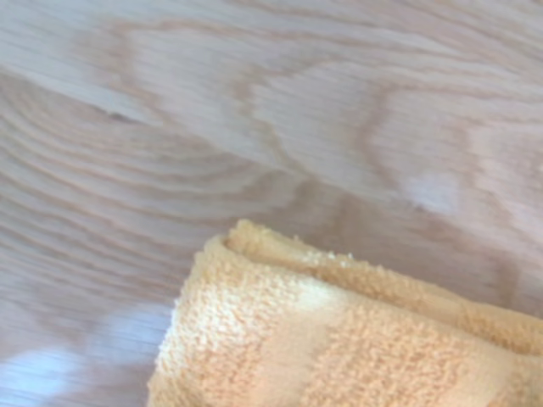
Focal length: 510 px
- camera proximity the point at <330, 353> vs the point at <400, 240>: point at <330, 353>
